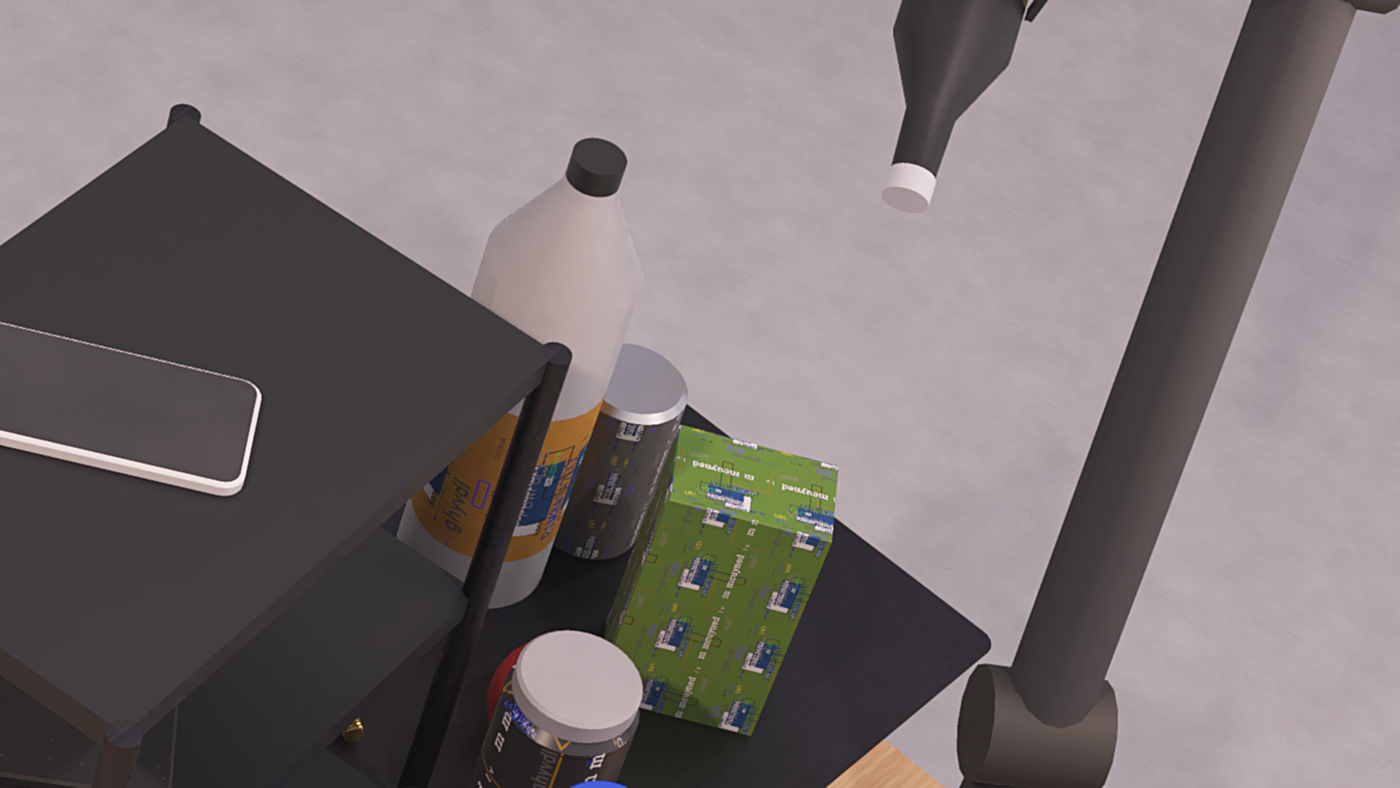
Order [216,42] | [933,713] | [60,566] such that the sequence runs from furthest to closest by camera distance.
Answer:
[216,42] → [933,713] → [60,566]

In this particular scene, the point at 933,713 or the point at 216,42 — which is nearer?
the point at 933,713

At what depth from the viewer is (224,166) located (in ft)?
6.253

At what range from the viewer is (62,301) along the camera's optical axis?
180.8 cm

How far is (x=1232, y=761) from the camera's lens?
11.985ft

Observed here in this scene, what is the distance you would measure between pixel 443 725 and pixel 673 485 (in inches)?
7.33

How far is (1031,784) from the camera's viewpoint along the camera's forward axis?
2.081 meters

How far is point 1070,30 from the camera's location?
4.431 meters

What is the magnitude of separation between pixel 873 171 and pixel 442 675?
2.186 metres

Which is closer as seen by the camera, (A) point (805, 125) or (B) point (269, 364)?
(B) point (269, 364)

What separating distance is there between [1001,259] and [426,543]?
195.1 centimetres

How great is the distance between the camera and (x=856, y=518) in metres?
3.755

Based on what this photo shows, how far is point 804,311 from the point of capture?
395.4 centimetres

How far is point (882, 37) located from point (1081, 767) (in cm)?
233.0

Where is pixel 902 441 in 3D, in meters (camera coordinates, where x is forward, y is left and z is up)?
(3.852, -0.201, -0.047)

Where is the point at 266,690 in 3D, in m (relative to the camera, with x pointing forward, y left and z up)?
(1.901, 0.212, -0.145)

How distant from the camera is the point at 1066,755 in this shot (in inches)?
81.40
